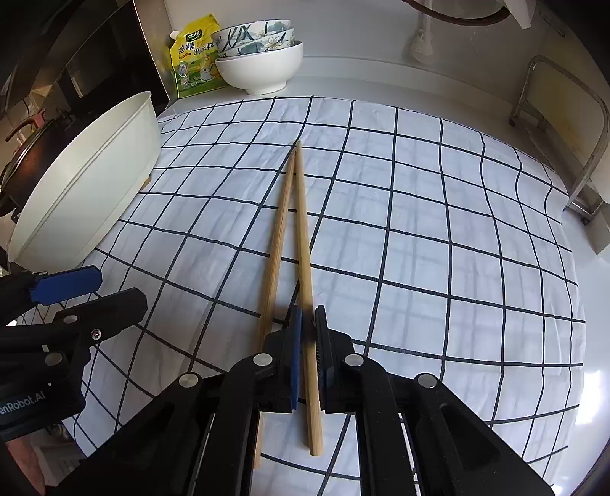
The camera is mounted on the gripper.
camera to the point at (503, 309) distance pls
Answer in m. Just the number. 0.115
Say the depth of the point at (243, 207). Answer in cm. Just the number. 17.1
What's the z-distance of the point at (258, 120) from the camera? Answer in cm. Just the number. 22.9
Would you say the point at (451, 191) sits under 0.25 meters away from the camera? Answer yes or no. Yes.
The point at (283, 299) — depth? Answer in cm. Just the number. 13.6
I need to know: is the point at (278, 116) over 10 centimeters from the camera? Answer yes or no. Yes.
